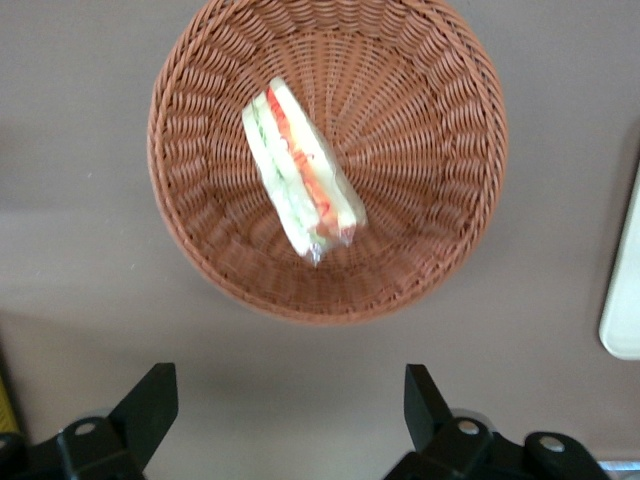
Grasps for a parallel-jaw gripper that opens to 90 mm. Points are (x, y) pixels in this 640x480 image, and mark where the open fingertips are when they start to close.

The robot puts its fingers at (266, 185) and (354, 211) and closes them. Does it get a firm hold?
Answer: No

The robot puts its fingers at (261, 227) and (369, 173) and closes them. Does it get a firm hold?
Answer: Yes

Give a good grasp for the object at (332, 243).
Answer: [[274, 224], [348, 171]]

